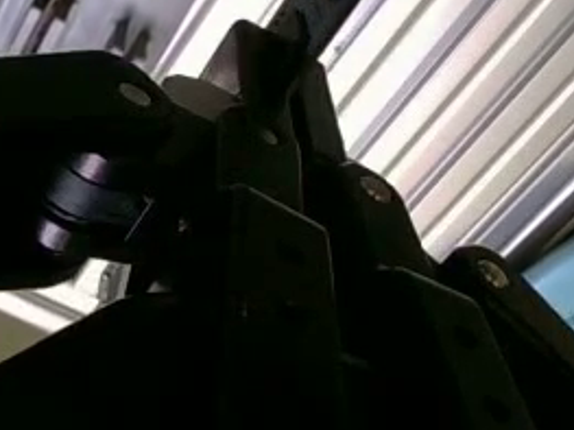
Input: What's the distance to the spot at (x=197, y=25) from the camera position?
Output: It's about 36.2 cm away.
Input: Which is further off, the spot at (x=73, y=108) or the spot at (x=385, y=27)?
Output: My answer is the spot at (x=385, y=27).
Input: Tell me how far into the scene the spot at (x=433, y=14) sits, measured from the camera.
Output: 37.0 cm, roughly.
Input: If I'm looking through this camera, how far away is the spot at (x=572, y=260)?
Output: I'd say 41.1 cm.
Input: What is the depth value of the spot at (x=302, y=260)?
Output: The depth is 9.1 cm.
